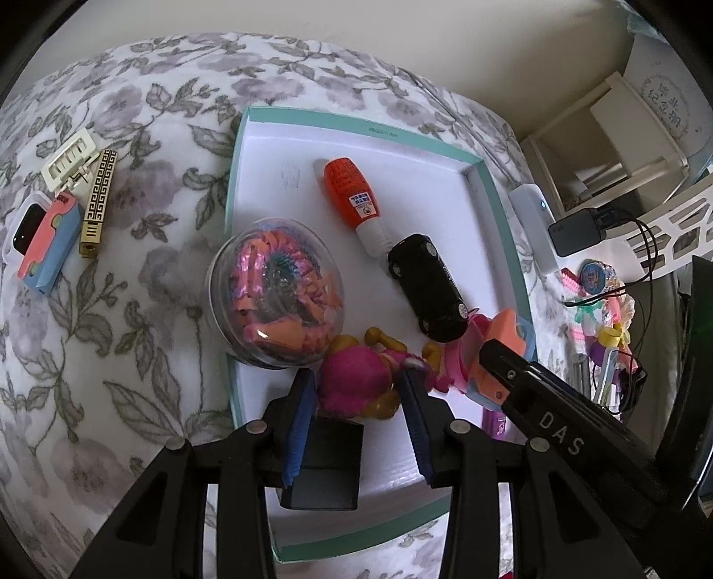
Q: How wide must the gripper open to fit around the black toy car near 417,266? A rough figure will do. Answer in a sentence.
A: For the black toy car near 417,266, the width is 3 centimeters.
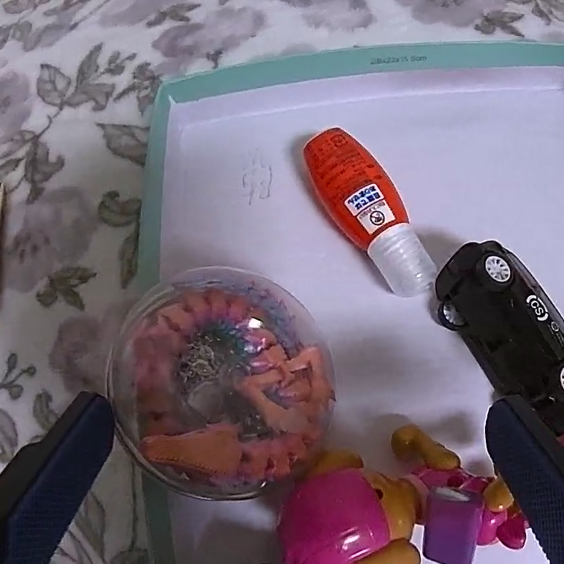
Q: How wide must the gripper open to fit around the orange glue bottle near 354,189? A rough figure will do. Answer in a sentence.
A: For the orange glue bottle near 354,189, the width is 3 centimeters.
